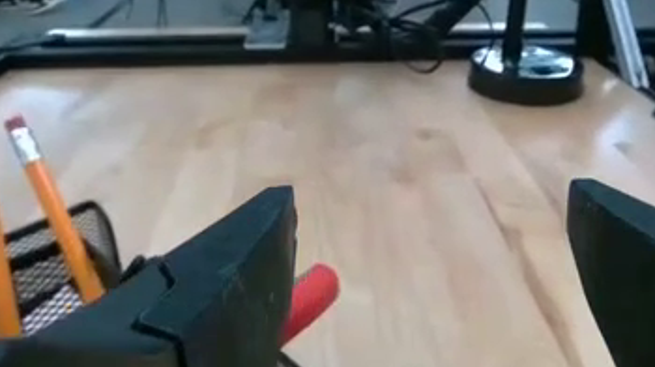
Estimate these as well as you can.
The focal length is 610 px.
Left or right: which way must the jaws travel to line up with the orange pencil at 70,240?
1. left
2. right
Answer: 1
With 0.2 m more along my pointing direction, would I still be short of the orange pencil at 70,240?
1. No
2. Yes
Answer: 1
